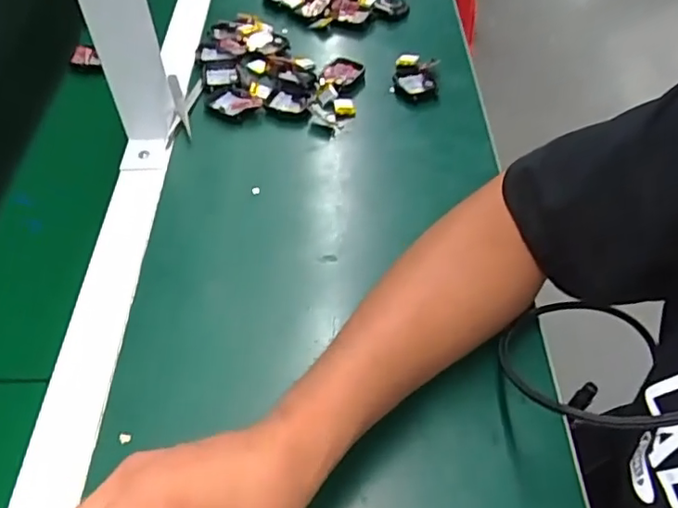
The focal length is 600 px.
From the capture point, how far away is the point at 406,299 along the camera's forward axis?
35.9 centimetres

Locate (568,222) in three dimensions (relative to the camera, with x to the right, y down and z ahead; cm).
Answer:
(13.5, -1.8, 35.0)

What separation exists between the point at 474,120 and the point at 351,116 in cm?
11.5

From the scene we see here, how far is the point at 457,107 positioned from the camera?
567 millimetres

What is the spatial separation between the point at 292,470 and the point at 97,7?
40.0cm

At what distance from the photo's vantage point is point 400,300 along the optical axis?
1.179ft

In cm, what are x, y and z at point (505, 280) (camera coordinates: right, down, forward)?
(10.5, 1.7, 37.6)

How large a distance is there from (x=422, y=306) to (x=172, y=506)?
0.576ft

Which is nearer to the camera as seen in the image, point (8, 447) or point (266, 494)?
point (266, 494)

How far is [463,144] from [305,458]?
339 millimetres

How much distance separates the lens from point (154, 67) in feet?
1.815

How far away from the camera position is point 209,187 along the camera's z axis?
502 mm

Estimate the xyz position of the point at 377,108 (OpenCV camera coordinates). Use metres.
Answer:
(0.037, -0.142, 0.582)

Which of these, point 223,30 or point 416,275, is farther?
point 223,30

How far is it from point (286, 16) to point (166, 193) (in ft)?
0.949

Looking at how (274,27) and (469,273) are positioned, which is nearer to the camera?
(469,273)

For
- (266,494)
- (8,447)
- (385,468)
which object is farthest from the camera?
(8,447)

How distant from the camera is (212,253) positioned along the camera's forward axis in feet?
1.548

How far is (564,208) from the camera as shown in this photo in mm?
349

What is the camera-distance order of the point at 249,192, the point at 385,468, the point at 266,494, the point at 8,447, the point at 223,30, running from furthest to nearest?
the point at 223,30 → the point at 249,192 → the point at 8,447 → the point at 385,468 → the point at 266,494

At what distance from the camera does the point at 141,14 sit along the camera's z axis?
1.654ft

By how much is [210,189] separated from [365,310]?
8.19 inches

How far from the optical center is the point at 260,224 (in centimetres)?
49.2
